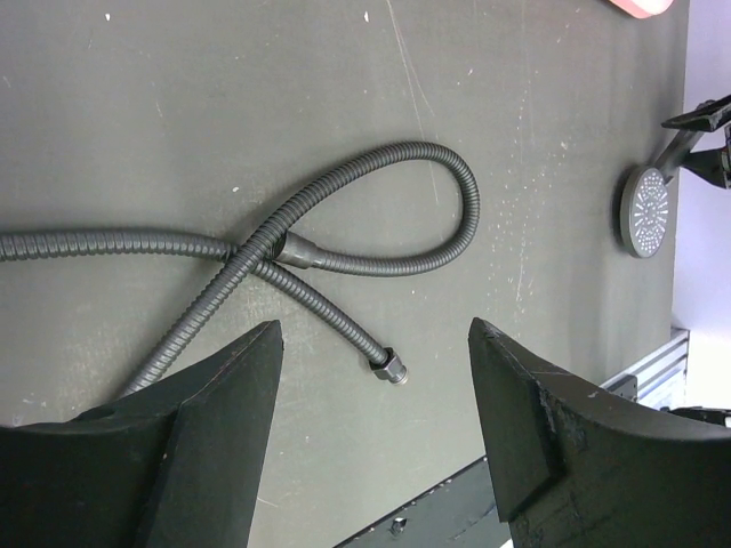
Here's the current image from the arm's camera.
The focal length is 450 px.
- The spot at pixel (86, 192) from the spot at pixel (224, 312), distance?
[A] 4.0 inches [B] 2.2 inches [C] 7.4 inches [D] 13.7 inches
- [A]
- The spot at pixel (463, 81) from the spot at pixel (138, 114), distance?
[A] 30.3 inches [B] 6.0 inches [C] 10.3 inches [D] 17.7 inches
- [C]
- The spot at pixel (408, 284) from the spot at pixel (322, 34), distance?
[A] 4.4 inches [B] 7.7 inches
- [B]
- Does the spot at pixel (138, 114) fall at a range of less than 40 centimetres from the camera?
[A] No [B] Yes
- [B]
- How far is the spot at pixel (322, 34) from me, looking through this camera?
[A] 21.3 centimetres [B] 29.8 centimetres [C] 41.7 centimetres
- [B]
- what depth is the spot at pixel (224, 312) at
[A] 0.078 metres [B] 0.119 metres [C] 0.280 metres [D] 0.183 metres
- [C]
